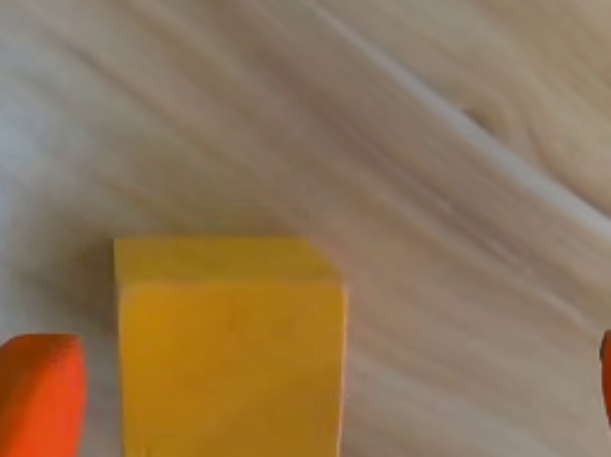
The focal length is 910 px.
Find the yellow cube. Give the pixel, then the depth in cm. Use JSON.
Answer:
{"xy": [228, 356], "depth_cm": 15.8}

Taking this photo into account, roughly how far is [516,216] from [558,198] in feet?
0.036

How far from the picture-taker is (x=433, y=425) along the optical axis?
21.6 cm

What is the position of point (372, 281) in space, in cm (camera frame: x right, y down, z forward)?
(1.5, 1.2, 20.5)

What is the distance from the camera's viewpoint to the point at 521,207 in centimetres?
20.9

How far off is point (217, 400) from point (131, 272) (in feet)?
0.090

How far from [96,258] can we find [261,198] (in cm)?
3.7

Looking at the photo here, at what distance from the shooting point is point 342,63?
19.3 centimetres

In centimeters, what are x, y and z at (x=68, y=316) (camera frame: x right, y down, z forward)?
(-5.0, 1.9, 19.1)

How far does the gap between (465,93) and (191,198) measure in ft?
0.207

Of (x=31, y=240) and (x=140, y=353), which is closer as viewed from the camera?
(x=140, y=353)

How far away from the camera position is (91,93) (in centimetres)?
18.3

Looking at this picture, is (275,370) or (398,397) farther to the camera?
(398,397)

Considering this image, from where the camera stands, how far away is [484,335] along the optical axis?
0.214 m

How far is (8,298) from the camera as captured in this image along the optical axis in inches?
7.36

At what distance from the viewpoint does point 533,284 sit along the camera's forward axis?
21.4cm

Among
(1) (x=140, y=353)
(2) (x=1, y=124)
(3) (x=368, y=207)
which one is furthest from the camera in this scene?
(3) (x=368, y=207)

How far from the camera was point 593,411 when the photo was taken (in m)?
0.226
